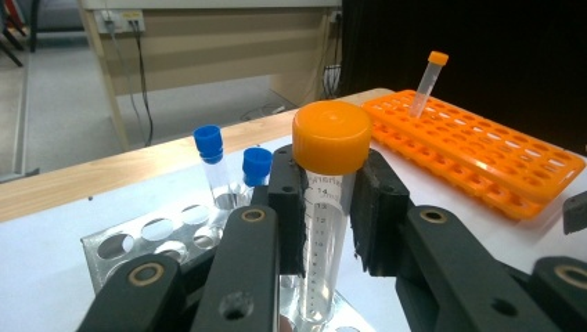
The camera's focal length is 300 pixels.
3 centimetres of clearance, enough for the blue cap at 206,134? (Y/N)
Y.
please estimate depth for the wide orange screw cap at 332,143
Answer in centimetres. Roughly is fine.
I'd estimate 9 centimetres.
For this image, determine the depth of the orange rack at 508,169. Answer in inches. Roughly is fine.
The depth is 12 inches.
